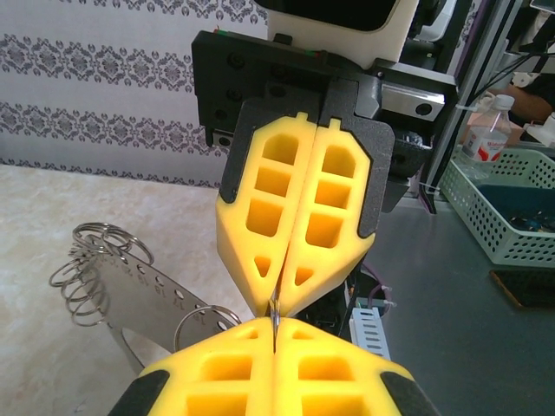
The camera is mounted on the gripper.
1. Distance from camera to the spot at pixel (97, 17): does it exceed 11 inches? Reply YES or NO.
YES
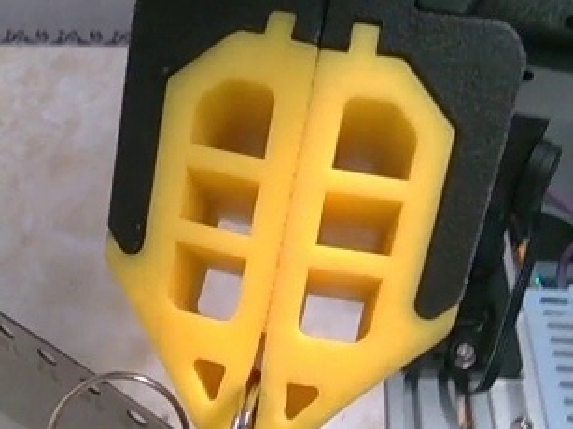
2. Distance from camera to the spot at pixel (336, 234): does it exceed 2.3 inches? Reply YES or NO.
YES
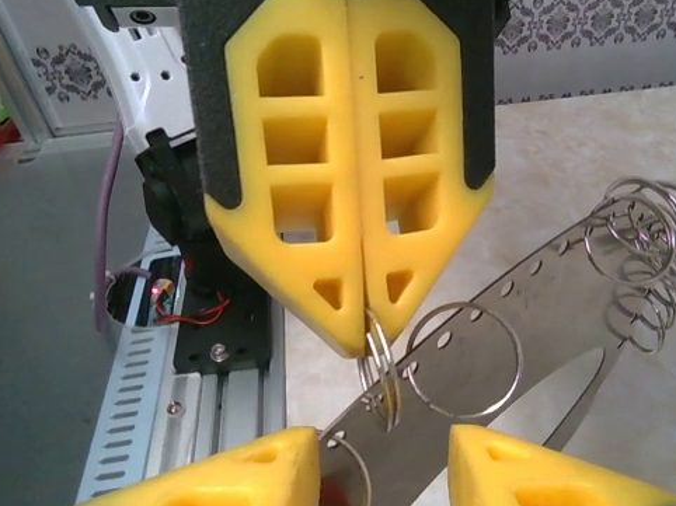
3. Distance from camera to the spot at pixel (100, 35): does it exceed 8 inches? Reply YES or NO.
YES
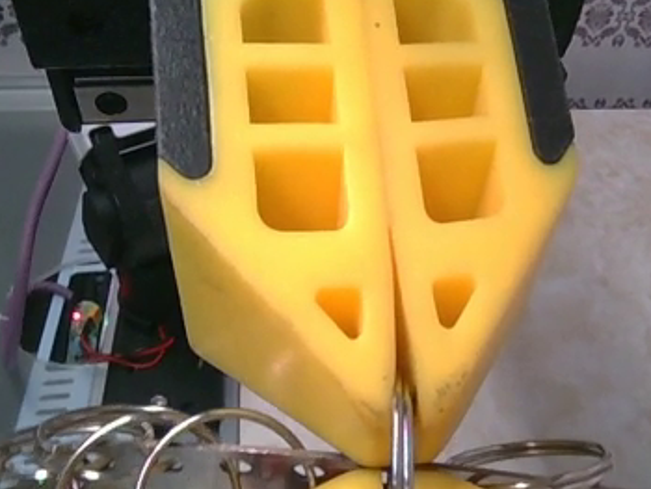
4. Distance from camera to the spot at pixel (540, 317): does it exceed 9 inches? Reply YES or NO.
YES
